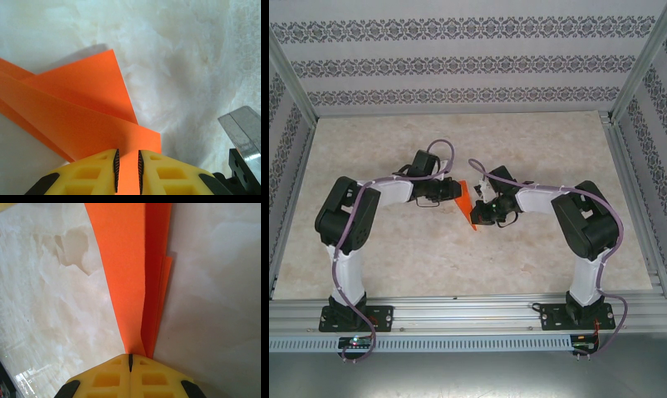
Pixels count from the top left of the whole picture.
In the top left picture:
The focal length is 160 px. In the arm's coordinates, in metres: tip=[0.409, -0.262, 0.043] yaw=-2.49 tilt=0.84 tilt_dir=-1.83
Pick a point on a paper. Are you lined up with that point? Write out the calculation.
Paper: pixel (82, 110)
Going straight down, the gripper lands at: (105, 147)
Gap right in the picture ≈ -0.024 m
Gap up in the picture ≈ 0.028 m
Picture right, in the arm's axes = (cos(yaw), sin(yaw)) = (cos(-2.49), sin(-2.49)) = (-0.795, -0.606)
Picture up, in the arm's axes = (-sin(yaw), cos(yaw)) = (0.606, -0.795)
Move = gap right · picture right + gap up · picture up = -0.024 · (-0.795, -0.606) + 0.028 · (0.606, -0.795) = (0.036, -0.008) m
Goal = tip + move = (0.409, -0.262) + (0.036, -0.008) = (0.445, -0.270) m
Distance to move = √(0.036² + (-0.008)²) = 0.037 m
Lined up (within 0.02 m)? 0.037 ≥ 0.02, so no
